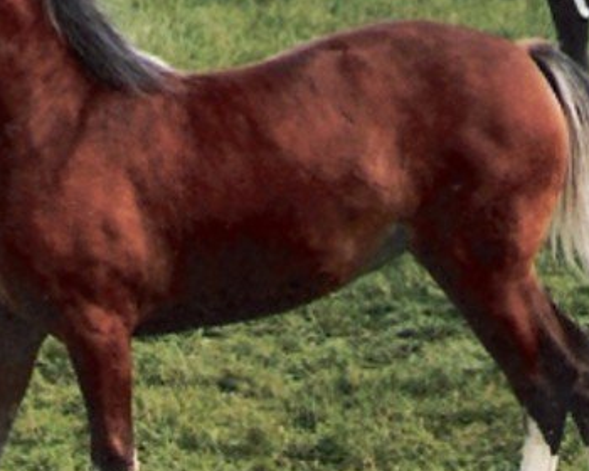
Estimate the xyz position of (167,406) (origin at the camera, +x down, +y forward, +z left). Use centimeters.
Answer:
(54, 936, 40)

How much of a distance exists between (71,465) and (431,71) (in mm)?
2056

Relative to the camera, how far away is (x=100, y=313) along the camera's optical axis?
7.21 meters

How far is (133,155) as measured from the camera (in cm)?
730

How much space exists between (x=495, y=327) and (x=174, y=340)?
2667 mm

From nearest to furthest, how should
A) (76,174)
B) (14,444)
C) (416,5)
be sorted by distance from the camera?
1. (76,174)
2. (14,444)
3. (416,5)

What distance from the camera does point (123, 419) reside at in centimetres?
727

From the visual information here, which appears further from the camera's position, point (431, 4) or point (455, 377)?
point (431, 4)

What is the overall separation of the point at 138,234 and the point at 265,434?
1964 millimetres

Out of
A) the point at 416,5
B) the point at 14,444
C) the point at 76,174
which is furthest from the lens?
the point at 416,5

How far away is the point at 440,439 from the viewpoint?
907cm

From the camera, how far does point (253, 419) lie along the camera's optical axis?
9.25 m

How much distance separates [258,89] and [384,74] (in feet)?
1.07

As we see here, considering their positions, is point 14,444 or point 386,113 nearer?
point 386,113

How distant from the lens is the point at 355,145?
7432 mm

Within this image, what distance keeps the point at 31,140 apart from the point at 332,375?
8.50 feet

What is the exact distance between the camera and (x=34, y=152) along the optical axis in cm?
723

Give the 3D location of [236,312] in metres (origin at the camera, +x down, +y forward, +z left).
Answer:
(0.20, 7.51, 0.15)

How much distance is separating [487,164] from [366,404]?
2.06 metres

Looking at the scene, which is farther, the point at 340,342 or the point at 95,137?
the point at 340,342

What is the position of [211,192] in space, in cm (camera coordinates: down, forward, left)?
(-11, 734, 21)

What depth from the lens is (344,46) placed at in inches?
298

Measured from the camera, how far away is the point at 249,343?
998cm
